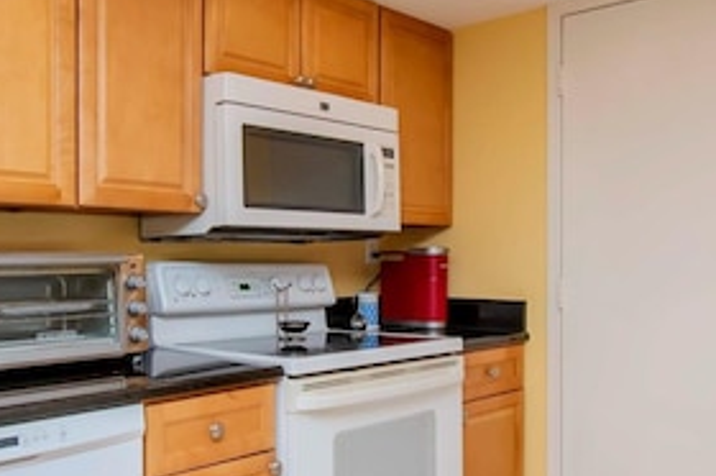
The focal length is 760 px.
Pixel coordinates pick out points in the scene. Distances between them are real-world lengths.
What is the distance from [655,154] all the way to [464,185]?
0.75 metres

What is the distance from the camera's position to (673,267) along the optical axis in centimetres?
253

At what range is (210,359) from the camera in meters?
2.02

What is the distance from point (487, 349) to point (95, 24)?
164cm

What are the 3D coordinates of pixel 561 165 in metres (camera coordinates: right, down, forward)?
(0.72, -0.26, 2.79)

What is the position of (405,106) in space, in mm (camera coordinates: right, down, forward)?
(170, -488, 2859)

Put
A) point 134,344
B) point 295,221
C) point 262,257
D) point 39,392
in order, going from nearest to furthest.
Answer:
1. point 39,392
2. point 134,344
3. point 295,221
4. point 262,257

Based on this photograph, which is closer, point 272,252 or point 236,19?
point 236,19

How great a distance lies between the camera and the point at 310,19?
8.15 ft

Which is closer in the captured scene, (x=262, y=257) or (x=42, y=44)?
(x=42, y=44)

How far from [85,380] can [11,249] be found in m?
0.51

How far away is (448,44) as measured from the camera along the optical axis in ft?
10.2

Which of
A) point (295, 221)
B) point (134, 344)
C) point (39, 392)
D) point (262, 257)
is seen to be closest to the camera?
point (39, 392)

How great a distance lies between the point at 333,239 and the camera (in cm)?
278

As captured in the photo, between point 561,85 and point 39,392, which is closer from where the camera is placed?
point 39,392

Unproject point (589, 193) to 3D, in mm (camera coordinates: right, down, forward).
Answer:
(803, -153, 2715)

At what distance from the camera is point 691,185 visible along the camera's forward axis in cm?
250

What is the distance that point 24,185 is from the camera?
175 centimetres

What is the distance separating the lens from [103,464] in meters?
1.56

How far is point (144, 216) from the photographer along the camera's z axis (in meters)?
2.31

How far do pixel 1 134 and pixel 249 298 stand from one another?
99cm

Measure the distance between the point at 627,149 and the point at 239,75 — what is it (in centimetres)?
134

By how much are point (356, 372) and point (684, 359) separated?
1.14 m
